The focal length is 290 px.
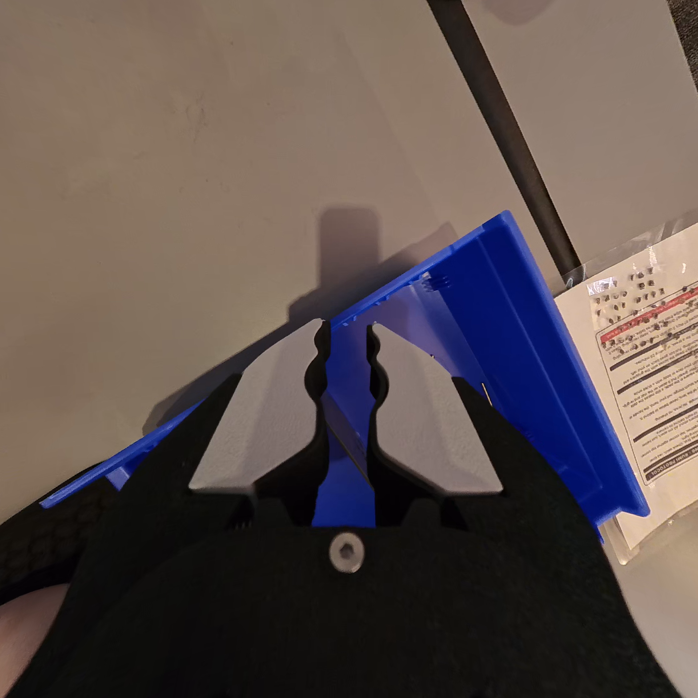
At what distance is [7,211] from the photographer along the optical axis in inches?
8.33

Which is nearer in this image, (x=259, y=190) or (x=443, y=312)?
(x=259, y=190)

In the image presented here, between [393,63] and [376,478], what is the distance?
29.3cm

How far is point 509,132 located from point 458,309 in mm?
151

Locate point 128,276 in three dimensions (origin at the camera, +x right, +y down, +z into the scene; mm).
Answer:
(-171, -56, 227)

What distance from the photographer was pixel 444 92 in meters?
0.231

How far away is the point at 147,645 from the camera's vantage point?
0.039 m

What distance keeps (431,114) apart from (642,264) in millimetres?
236

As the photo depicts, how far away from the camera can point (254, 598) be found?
0.142 ft

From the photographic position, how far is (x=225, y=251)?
23.1 centimetres

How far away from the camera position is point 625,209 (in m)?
0.261

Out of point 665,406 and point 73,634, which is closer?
point 73,634

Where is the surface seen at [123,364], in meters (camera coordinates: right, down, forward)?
(-0.182, 0.012, 0.236)

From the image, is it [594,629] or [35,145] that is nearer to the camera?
[594,629]

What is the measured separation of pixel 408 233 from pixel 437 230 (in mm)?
25

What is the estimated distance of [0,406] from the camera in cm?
23.1

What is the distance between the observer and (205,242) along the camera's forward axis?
0.229 metres
